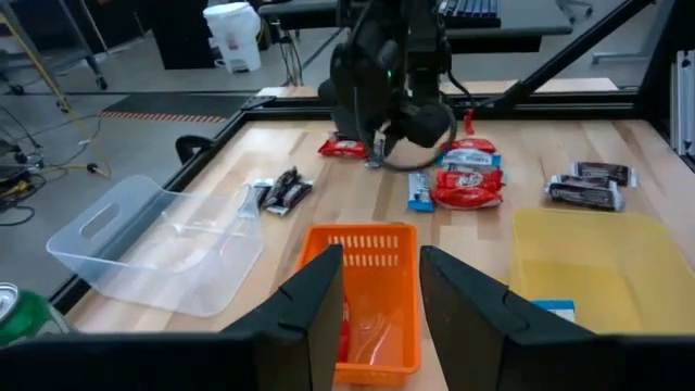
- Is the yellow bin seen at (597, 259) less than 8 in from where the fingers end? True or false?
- False.
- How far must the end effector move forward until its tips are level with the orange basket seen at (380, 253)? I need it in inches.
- 9.5 in.
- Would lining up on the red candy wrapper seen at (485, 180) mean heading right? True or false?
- True.
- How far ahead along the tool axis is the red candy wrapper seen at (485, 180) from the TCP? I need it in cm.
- 35.2 cm.
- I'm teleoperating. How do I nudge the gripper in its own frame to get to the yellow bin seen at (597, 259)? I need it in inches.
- Right 9.6 in, then down 4.9 in, then forward 8.7 in.
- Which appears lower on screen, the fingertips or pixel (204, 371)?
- Pixel (204, 371).
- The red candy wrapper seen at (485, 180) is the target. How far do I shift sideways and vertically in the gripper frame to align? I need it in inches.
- Right 6.6 in, then down 3.2 in.
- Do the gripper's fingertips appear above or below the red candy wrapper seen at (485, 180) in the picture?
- Below.
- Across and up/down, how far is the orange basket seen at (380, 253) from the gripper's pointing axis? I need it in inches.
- Right 0.8 in, then down 5.1 in.
